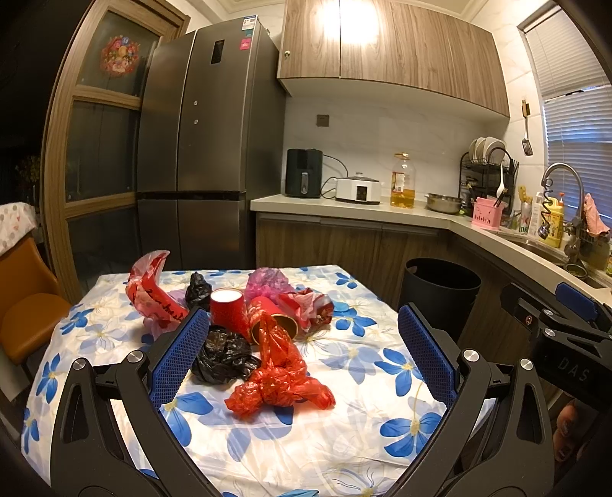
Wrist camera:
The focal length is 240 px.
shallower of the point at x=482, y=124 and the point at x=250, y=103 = point at x=250, y=103
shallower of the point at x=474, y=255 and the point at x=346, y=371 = point at x=346, y=371
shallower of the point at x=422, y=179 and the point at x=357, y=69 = point at x=357, y=69
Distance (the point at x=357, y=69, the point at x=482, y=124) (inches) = 43.3
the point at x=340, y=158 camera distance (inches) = 60.1
